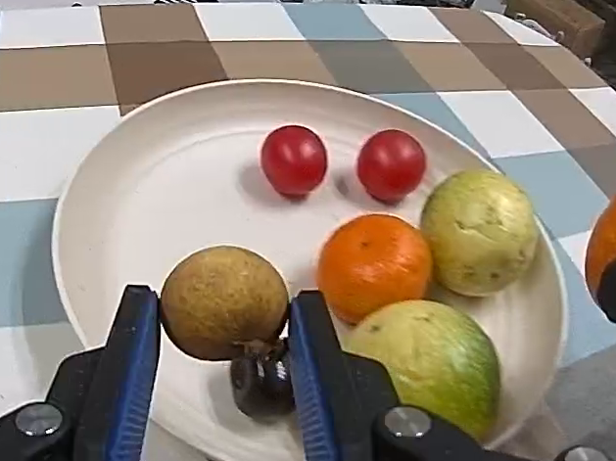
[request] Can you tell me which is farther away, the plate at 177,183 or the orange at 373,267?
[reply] The plate, I'd say.
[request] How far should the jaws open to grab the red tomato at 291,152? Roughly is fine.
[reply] Looks like 0.03 metres.
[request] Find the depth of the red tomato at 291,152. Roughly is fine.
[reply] That's 0.25 metres.
